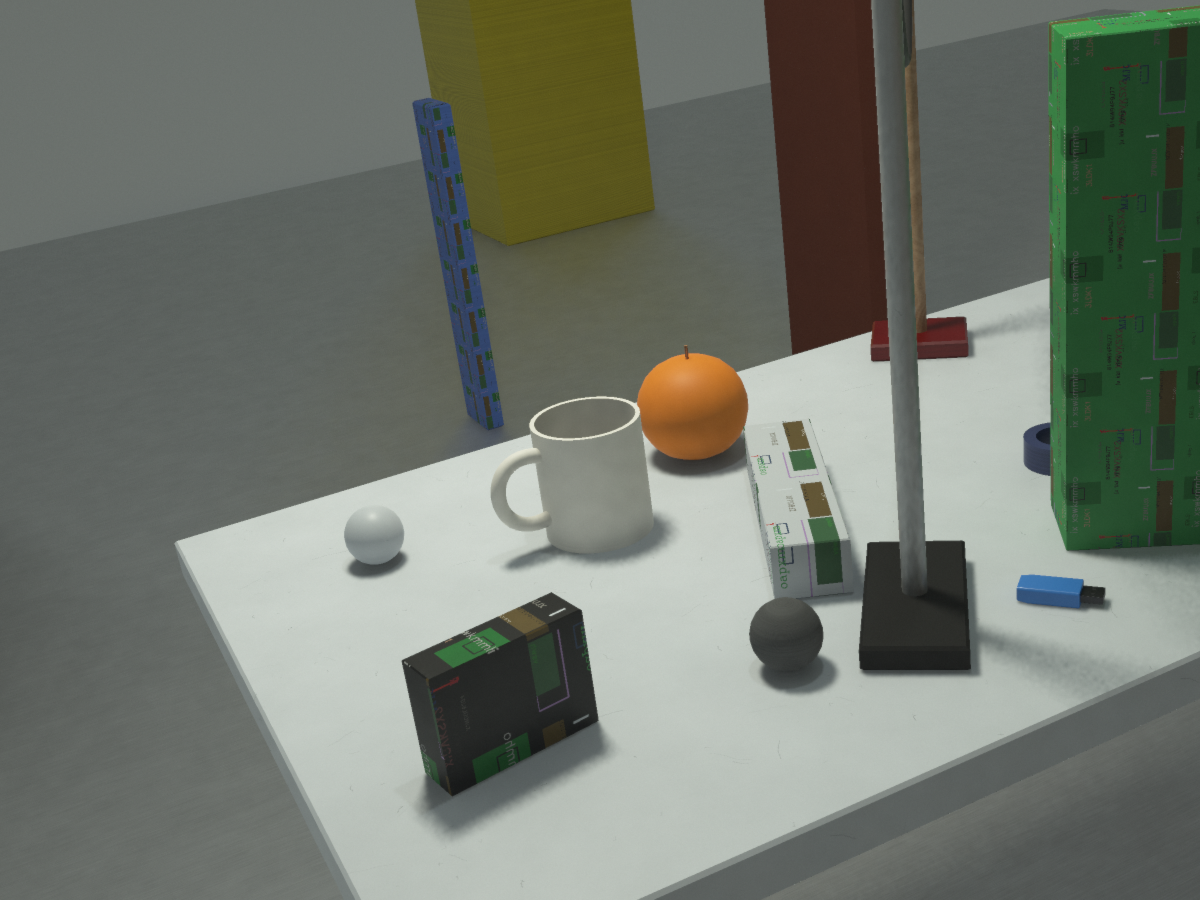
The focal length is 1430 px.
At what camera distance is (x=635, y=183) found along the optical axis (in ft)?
13.674

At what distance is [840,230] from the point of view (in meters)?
2.329

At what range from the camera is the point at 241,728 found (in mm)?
1916

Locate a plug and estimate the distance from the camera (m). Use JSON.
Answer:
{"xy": [1057, 591], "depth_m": 0.798}

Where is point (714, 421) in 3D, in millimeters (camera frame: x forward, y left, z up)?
(1010, -81, 20)

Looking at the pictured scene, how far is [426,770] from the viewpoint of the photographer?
73.0cm

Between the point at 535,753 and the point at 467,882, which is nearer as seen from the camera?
the point at 467,882

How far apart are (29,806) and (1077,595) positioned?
4.810 feet

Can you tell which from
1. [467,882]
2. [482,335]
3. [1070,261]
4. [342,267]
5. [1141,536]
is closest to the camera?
[467,882]

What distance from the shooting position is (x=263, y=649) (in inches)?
34.40

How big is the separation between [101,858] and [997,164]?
333.0cm

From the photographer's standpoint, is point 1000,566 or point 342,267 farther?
point 342,267

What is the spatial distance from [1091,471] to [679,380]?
0.297 m

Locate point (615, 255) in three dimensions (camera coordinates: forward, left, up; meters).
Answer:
(3.825, -0.041, 0.519)

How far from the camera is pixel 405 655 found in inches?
33.27

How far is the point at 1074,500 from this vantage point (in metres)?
0.843

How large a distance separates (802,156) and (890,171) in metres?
1.706

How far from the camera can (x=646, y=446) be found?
42.71 inches
